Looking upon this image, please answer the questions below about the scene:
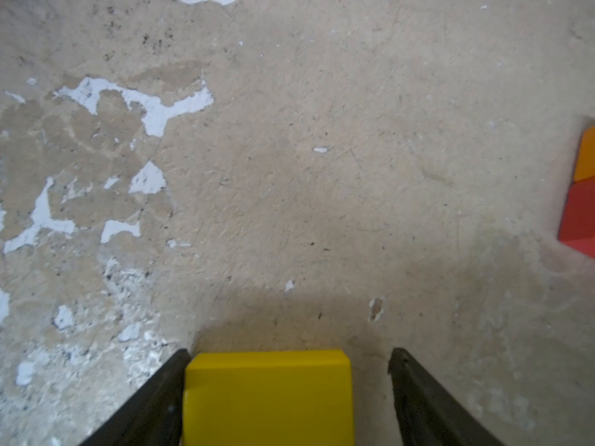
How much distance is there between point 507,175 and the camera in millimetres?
124

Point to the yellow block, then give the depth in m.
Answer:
[269, 397], 0.080 m

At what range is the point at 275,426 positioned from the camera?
7.9 cm

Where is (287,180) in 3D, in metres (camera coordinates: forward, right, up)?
(0.114, -0.005, 0.018)

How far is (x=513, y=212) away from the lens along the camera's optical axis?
12.1cm

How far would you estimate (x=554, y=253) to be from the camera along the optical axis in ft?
0.39

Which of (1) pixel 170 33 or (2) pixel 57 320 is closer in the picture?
(2) pixel 57 320

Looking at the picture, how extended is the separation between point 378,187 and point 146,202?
10.3cm

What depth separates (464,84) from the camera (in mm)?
131

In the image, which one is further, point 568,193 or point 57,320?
point 568,193

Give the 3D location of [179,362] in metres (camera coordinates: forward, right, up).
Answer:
(0.085, -0.040, -0.045)

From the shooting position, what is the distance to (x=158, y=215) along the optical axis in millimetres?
106

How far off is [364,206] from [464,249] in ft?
0.16

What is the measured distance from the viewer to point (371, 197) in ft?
0.38

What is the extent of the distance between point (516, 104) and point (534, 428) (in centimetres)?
13.9

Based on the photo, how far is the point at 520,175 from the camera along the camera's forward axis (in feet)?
0.41

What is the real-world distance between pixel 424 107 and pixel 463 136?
0.02 meters
